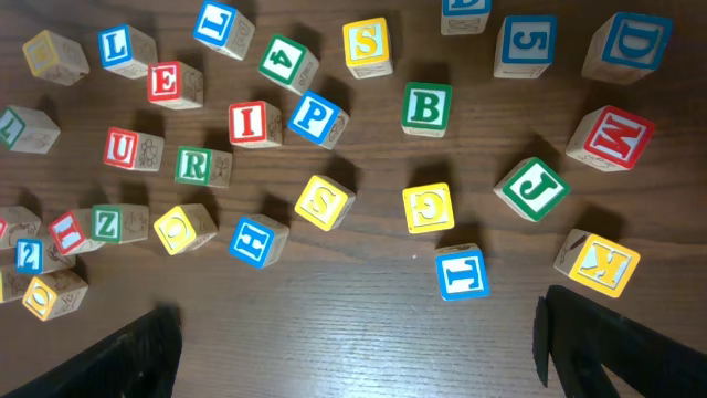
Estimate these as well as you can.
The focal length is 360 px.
- Give your best guess for how wide the wooden cube near 288,66 is.
[a] 4 cm [b] 14 cm [c] 28 cm [d] 8 cm
- [a] 4 cm
- Which is the more faraway one, the wooden block near 598,263 or the wooden cube near 288,66?
[a] the wooden cube [b] the wooden block
- [a] the wooden cube
